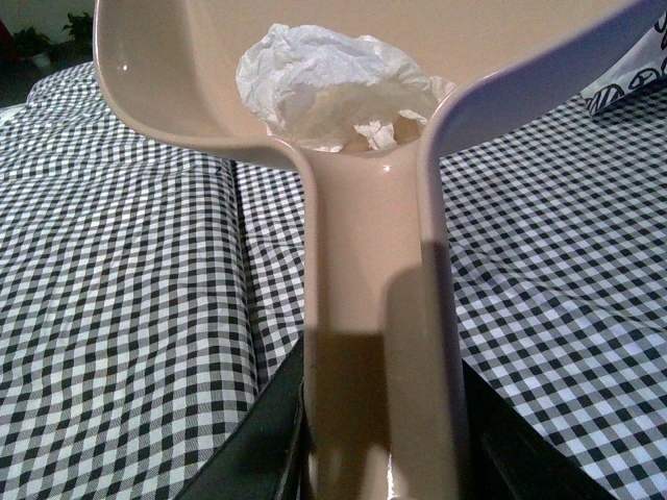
**Question:** Distance between the checked bedsheet seen at (116,293) and the trash seen at (328,88) please
[inches]
**Answer:** ~17.2 inches

**Question:** Distance between the point at (570,82) and the point at (222,177) please
[inches]
**Answer:** ~24.8 inches

**Question:** Distance between the beige dustpan seen at (189,73) and the point at (124,454) please
[inches]
**Answer:** ~12.1 inches

**Question:** Distance between the point at (338,376) and the point at (595,27) please
[inches]
**Answer:** ~3.4 inches

**Question:** Distance between the point at (301,372) and the point at (651,291) please
[inches]
**Answer:** ~19.6 inches

**Question:** Distance of the point at (301,372) from the lens? [inches]
**Answer:** ~3.3 inches

**Question:** Let me know the depth of the beige dustpan seen at (189,73). [inches]
**Answer:** ~7.9 inches

**Question:** If you measured from the camera, would the point at (338,376) or the trash seen at (328,88) be closer?
**Answer:** the point at (338,376)

